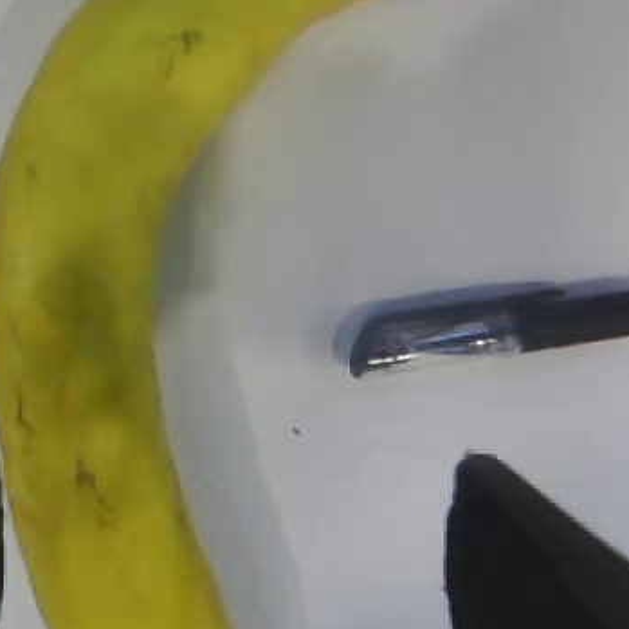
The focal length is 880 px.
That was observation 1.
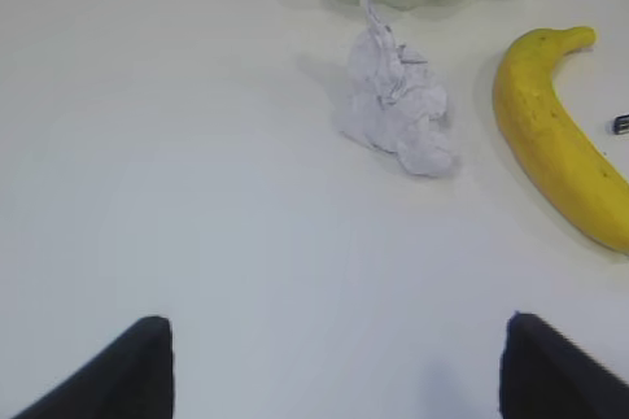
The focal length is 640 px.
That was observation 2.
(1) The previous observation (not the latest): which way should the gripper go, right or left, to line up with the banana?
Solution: Left
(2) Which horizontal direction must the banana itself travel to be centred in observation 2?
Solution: Left
